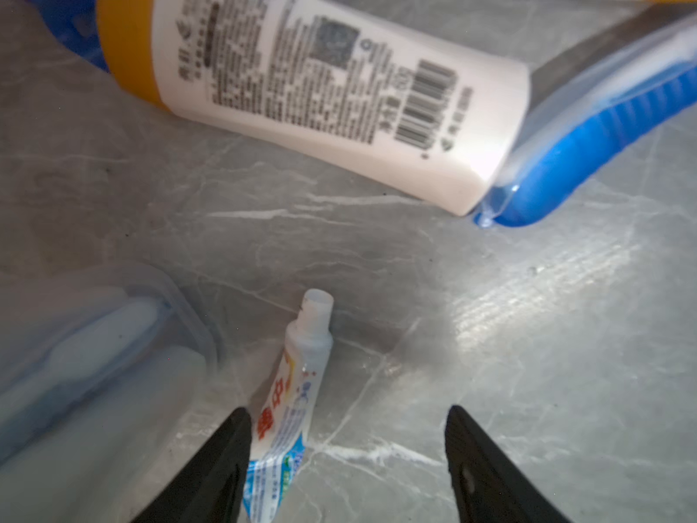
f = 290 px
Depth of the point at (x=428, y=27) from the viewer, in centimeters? 9.2 centimeters.
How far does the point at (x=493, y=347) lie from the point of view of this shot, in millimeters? 113 millimeters.
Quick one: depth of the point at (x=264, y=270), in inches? 4.6 inches.
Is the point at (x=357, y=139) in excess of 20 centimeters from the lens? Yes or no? No.
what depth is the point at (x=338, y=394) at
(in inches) 4.9 inches.
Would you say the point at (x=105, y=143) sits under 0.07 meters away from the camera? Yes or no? No.
